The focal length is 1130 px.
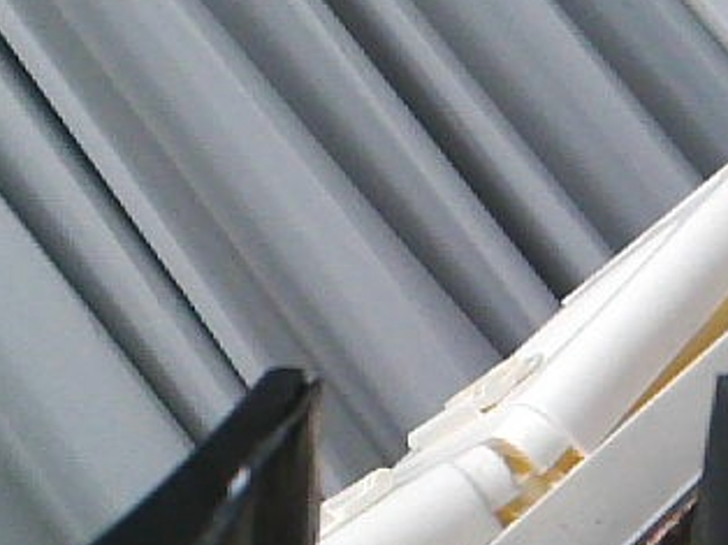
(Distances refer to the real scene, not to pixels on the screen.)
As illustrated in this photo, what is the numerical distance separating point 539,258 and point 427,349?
0.426 ft

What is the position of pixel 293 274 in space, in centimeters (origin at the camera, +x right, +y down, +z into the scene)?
(-5.2, 0.1, 87.5)

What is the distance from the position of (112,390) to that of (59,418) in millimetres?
38

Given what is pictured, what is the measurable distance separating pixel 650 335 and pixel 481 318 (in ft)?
1.740

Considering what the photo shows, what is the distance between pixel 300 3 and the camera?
2.961 ft

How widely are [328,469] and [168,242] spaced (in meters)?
0.195

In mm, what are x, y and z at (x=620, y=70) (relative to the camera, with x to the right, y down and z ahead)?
(226, -177, 980)

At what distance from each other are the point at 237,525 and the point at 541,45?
0.918 meters

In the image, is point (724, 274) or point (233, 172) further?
point (233, 172)

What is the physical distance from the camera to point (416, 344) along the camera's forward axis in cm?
86.3

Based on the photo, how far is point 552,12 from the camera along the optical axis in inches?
37.88

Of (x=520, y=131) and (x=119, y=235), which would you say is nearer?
(x=119, y=235)

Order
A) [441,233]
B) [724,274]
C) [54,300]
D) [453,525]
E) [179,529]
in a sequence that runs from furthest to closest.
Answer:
[441,233], [54,300], [724,274], [453,525], [179,529]

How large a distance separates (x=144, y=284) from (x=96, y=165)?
9.7cm

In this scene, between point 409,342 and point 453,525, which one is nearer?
point 453,525

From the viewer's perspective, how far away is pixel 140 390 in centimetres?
81.6

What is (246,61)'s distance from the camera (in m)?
0.883

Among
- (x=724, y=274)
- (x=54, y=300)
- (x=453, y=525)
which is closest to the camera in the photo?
(x=453, y=525)

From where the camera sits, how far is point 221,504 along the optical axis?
0.084m

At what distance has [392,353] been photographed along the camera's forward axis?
2.842ft

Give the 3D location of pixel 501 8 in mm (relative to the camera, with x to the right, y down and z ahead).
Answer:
(118, -228, 965)

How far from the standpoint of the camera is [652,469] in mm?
349

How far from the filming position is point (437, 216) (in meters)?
0.896
